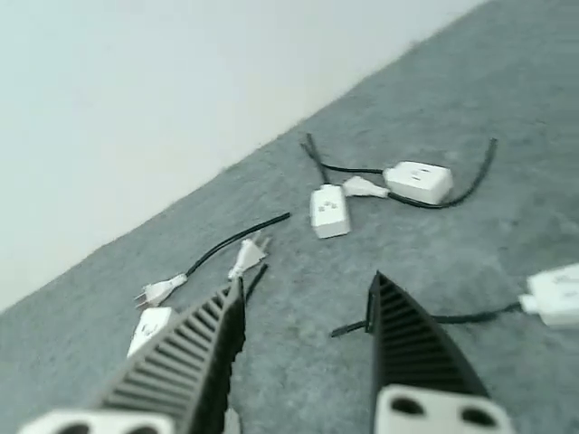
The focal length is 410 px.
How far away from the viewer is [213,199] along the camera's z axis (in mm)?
497

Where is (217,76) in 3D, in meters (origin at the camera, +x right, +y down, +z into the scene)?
(-0.081, -0.163, 0.471)

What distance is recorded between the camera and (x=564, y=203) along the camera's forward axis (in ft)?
1.015

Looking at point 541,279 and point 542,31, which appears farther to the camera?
point 542,31

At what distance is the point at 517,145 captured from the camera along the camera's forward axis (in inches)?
14.54

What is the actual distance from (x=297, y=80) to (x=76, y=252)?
13.58 inches

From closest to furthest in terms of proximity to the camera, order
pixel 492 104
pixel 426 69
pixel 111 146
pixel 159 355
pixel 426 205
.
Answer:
pixel 159 355
pixel 426 205
pixel 492 104
pixel 111 146
pixel 426 69

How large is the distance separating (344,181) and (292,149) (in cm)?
10.8

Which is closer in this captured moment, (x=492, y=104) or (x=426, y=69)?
(x=492, y=104)

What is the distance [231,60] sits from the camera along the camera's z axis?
18.46 inches

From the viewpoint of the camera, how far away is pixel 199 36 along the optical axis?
0.442 meters

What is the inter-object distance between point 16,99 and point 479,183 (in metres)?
0.438

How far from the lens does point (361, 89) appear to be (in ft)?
1.793

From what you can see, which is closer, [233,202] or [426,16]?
[233,202]

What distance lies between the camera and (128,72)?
1.403ft

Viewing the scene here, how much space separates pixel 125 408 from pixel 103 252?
0.468m

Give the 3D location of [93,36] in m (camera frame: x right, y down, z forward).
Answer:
(-0.189, -0.177, 0.398)

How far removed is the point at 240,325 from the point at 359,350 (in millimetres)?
195

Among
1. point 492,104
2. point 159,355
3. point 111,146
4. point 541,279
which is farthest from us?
point 111,146

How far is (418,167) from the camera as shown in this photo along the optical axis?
368 millimetres

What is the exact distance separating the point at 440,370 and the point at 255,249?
12.00 inches

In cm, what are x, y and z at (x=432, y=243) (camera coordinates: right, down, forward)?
(11.7, 2.1, 32.9)

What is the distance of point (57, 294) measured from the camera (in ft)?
1.564
